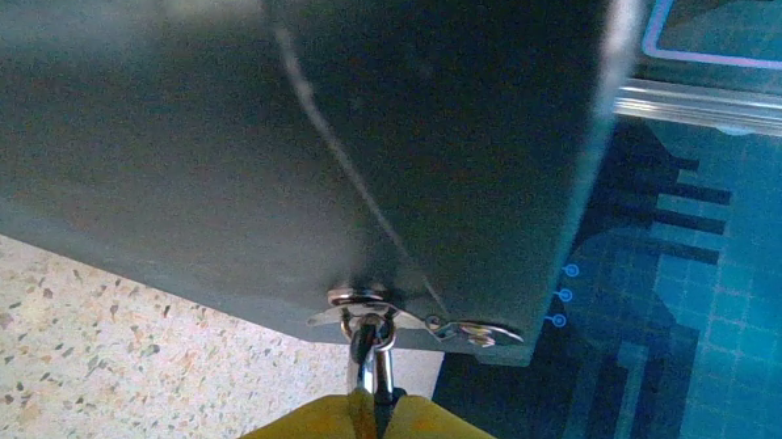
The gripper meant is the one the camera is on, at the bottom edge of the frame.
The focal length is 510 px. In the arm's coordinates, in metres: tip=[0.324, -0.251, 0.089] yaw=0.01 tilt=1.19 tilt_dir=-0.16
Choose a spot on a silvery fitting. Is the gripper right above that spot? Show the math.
Silvery fitting: pixel (365, 300)
Spot straight below the gripper: (63, 313)
Gap right in the picture ≈ 0.014 m
Gap up in the picture ≈ 0.017 m
Picture right, in the arm's axes = (cos(yaw), sin(yaw)) = (cos(0.01), sin(0.01)) = (1.000, 0.010)
Picture up, in the arm's axes = (-sin(yaw), cos(yaw)) = (-0.010, 1.000)
Move = gap right · picture right + gap up · picture up = 0.014 · (1.000, 0.010) + 0.017 · (-0.010, 1.000) = (0.014, 0.017) m
New position = tip + move = (0.324, -0.251) + (0.014, 0.017) = (0.338, -0.234) m
Distance to move = √(0.014² + 0.017²) = 0.022 m
Lined up (within 0.02 m)? 0.022 ≥ 0.02, so no
